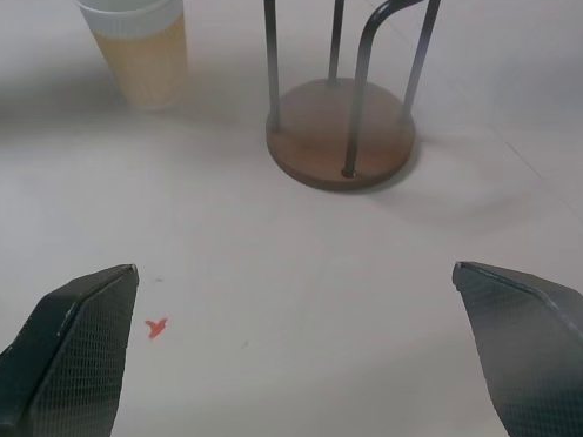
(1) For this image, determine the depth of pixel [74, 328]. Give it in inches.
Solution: It's about 2.6 in away.
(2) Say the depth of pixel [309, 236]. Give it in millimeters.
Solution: Approximately 286 mm.
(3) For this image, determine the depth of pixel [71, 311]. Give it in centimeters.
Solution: About 7.0 cm.
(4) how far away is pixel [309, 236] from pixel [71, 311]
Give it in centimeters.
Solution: Estimated: 22.1 cm.
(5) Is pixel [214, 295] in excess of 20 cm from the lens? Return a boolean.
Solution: True
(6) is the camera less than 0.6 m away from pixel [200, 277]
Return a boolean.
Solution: True
